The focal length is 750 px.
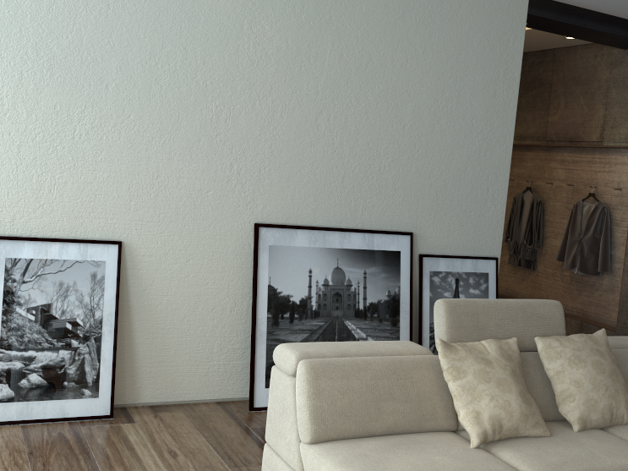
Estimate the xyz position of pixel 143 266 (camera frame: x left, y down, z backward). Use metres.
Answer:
(1.01, 0.18, -4.46)

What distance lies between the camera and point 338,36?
15.8 ft

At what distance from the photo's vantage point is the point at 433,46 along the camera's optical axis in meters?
5.14

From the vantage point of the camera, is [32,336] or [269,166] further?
[269,166]

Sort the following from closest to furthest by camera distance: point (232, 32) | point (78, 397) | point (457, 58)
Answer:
point (78, 397)
point (232, 32)
point (457, 58)

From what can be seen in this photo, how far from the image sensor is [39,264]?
4.17m

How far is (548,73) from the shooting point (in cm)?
774

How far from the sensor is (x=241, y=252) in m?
4.71

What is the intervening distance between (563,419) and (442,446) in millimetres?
876

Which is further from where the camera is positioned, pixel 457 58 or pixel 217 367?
pixel 457 58

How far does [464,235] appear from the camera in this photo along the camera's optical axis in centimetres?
545

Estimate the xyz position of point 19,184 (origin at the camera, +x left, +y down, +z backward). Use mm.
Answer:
(1600, -277, -4109)

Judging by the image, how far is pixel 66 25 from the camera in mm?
4102

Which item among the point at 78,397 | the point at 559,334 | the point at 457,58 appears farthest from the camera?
the point at 457,58

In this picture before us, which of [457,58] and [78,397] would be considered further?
[457,58]

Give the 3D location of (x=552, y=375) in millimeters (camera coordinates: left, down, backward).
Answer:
(-1171, 684, -3689)

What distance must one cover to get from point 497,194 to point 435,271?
2.55 feet

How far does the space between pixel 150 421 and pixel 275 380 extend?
1178mm

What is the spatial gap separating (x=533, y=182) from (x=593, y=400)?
4681mm

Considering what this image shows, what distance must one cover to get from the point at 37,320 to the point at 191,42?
180 centimetres

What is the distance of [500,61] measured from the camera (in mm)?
5405

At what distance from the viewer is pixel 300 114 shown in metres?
4.77

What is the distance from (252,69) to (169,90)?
0.54 meters
